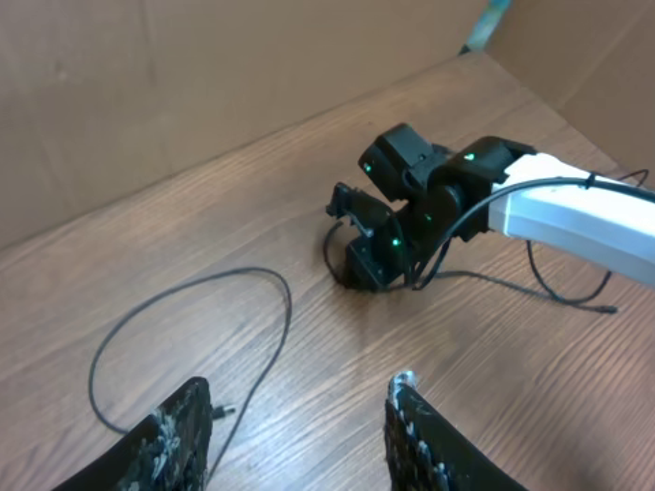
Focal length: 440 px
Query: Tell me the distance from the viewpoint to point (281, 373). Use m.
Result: 0.559 m
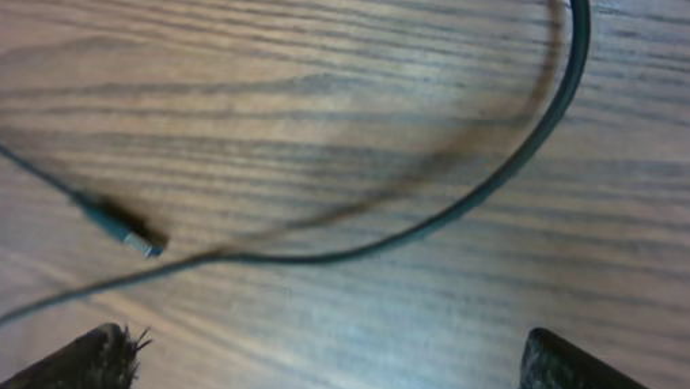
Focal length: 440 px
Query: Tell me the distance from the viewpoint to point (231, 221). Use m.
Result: 0.186 m
